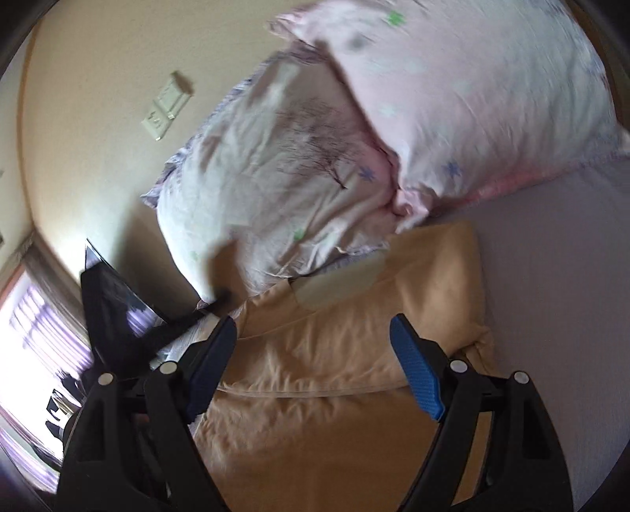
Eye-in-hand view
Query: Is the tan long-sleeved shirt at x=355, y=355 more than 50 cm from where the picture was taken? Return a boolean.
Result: false
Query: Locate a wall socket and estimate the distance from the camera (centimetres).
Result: x=167, y=106, 41 cm
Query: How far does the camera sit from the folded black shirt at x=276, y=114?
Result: I can't find the folded black shirt in this picture.
